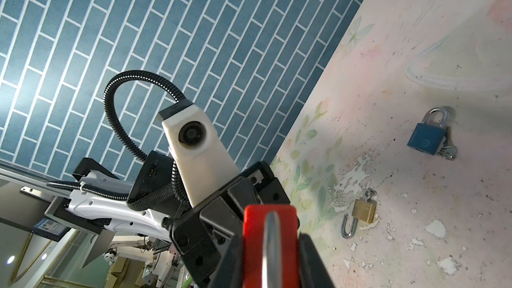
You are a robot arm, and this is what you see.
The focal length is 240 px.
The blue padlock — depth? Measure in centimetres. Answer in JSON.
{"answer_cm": 31.7}
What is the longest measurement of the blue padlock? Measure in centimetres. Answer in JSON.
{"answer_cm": 6.6}
